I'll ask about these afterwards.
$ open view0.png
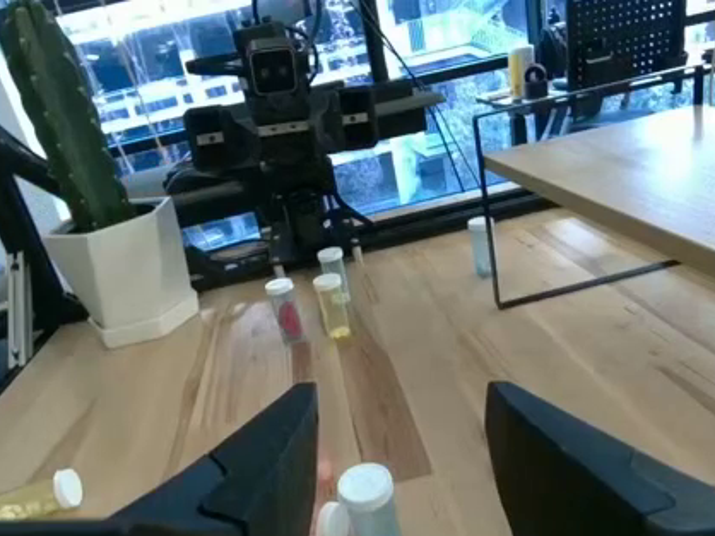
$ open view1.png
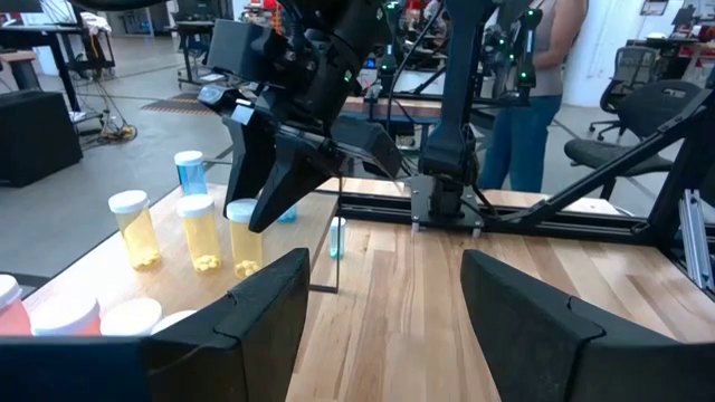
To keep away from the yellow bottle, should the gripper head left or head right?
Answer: right
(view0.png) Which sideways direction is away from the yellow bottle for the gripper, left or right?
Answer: right
